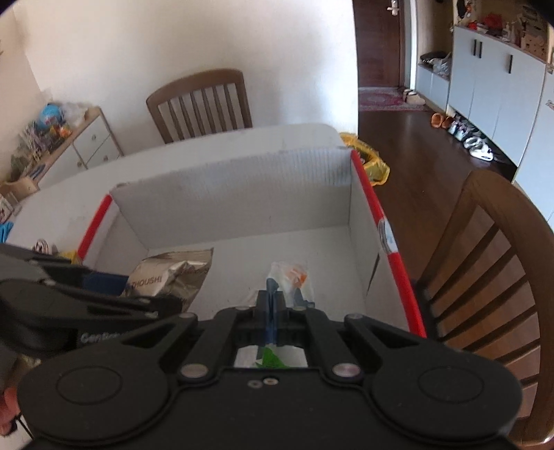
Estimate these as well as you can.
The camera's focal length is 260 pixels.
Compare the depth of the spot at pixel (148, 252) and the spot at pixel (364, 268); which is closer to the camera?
the spot at pixel (364, 268)

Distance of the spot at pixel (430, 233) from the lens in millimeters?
1163 millimetres

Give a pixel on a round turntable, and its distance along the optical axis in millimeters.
not in the image

